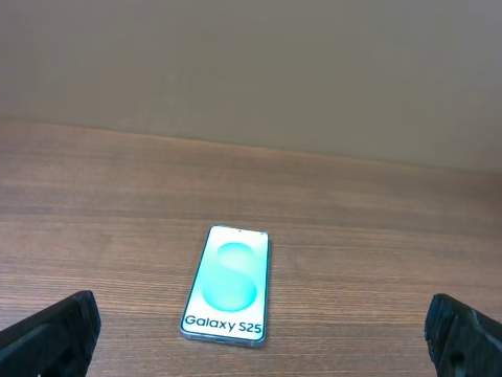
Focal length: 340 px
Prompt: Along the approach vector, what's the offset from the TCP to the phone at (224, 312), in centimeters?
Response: The phone at (224, 312) is 14.3 cm ahead.

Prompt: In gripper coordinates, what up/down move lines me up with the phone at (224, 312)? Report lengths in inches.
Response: Shift 5.9 in down.

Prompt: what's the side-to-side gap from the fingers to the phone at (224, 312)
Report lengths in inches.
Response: I'd say 1.5 in to the left.

